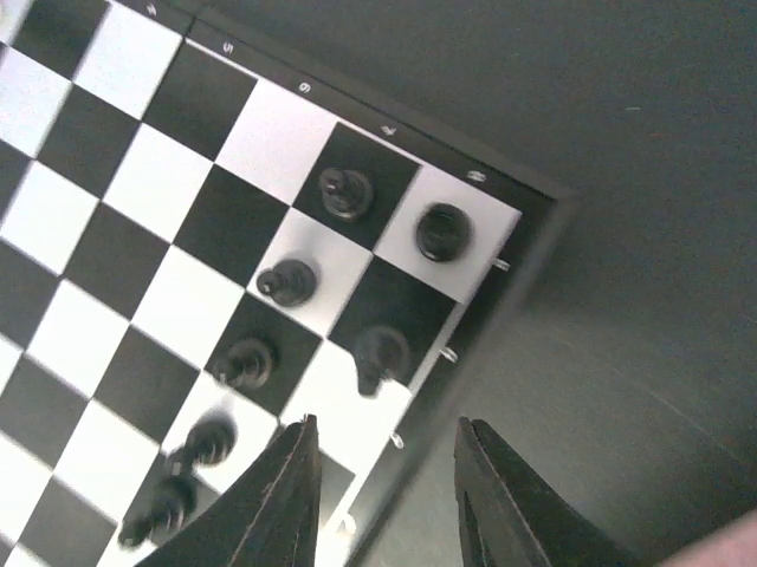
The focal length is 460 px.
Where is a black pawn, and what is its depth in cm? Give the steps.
Location: (290, 282)
Edge pixels: (277, 265), (299, 304)
Span in pixels = sqrt((299 - 277)^2 + (304 - 265)^2) = 45 px
Physical span ≈ 1.4 cm
Depth = focal length * physical span / span in pixels = 460 * 1.4 / 45 = 14.3 cm
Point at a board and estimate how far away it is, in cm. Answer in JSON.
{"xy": [167, 150], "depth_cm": 15.9}
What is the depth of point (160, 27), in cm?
16.0
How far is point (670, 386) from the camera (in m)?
0.146
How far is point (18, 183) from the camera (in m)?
0.169
